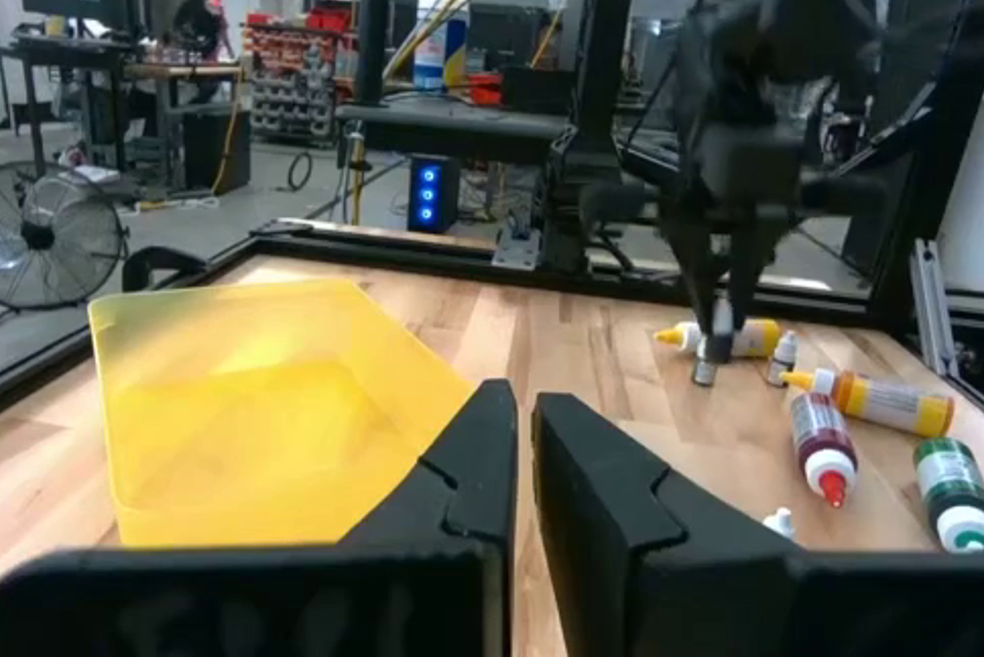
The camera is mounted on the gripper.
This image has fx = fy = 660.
Pushing it away from the image centre, which direction does the yellow tray at (283, 399) go: right or left?
Options: left | right
Answer: left
Sliding the camera sideways to get the white cap at (968, 533) out of the shot quickest, which way should it move, right or left?
Options: right | left
Answer: left
When adding a border on one side to centre the white cap at (968, 533), which side is left without a border, right or left?
Options: left | right
Answer: left
